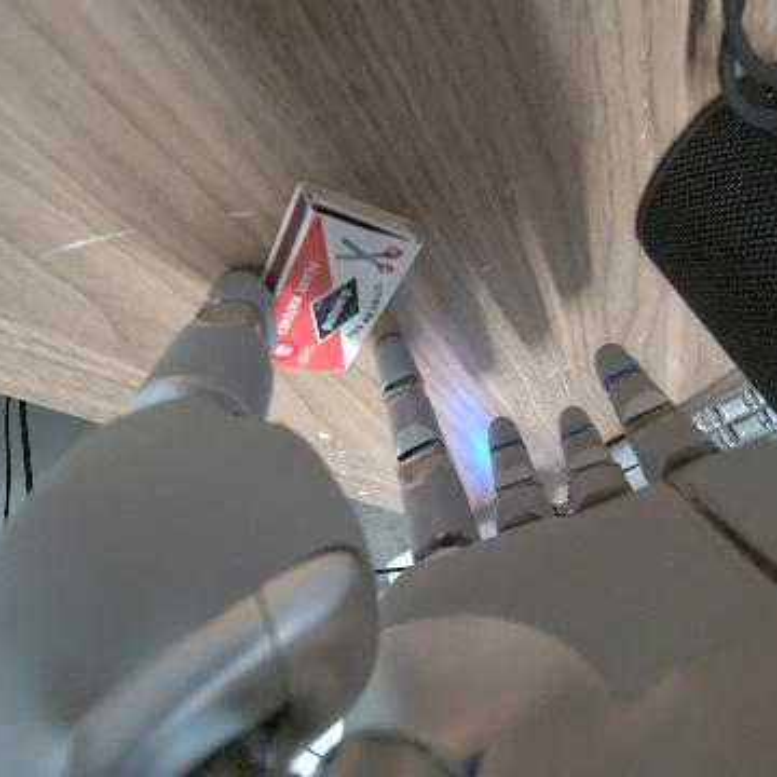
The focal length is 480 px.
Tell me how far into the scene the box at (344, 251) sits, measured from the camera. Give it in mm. 127
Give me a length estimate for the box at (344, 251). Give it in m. 0.047
